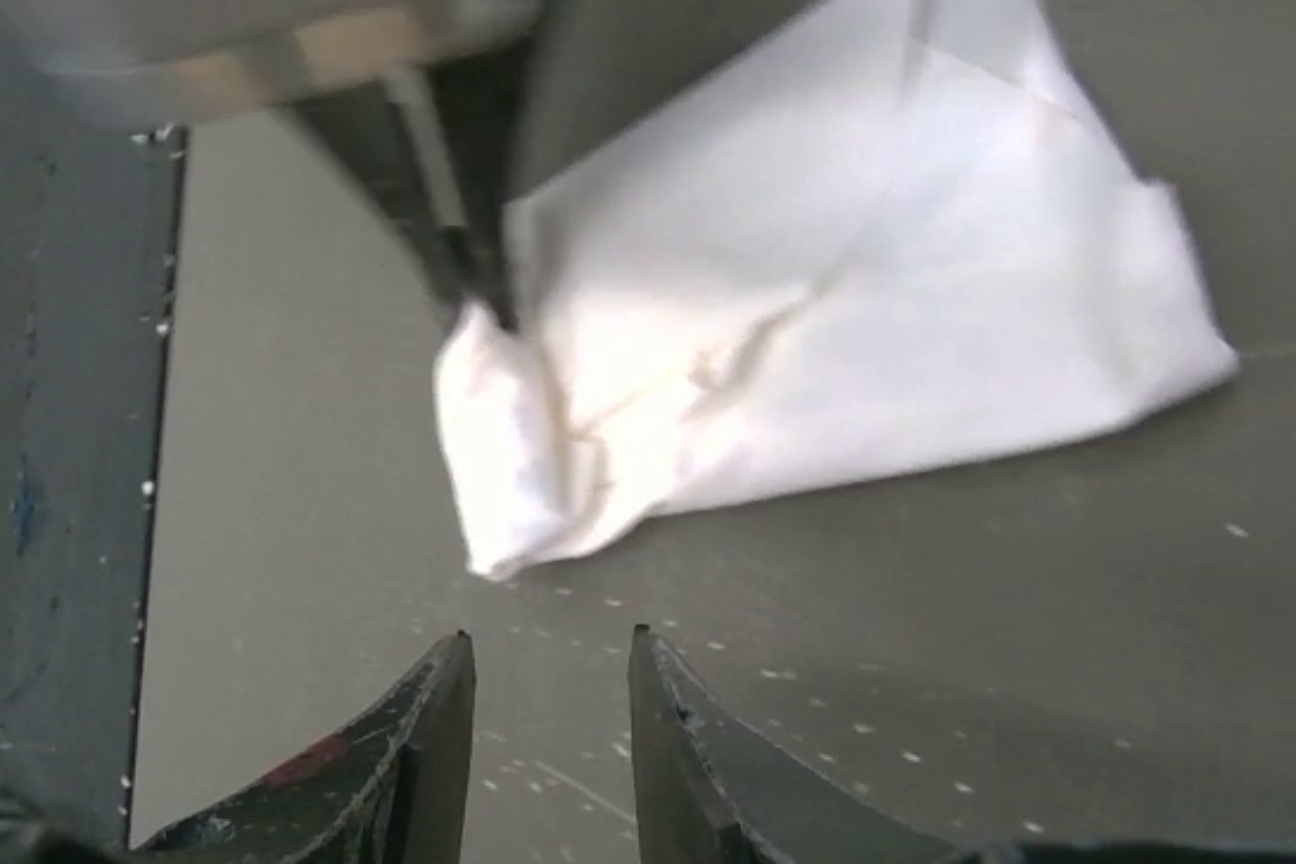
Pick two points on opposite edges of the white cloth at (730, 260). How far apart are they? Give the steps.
Physical span ≈ 14.7 cm
Edge pixels: (459, 326), (1128, 165)
Span in pixels = √((1128 − 459)² + (326 − 165)²) = 688 px
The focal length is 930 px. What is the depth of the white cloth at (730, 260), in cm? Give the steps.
Distance from the camera = focal length × physical span / span in pixels = 930 × 14.7 / 688 = 19.9 cm
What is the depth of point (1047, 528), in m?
0.192
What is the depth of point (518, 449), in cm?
22.2
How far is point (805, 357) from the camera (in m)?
0.213
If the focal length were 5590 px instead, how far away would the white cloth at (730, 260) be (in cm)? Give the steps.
Distance from the camera = focal length × physical span / span in pixels = 5590 × 14.7 / 688 = 119.4 cm
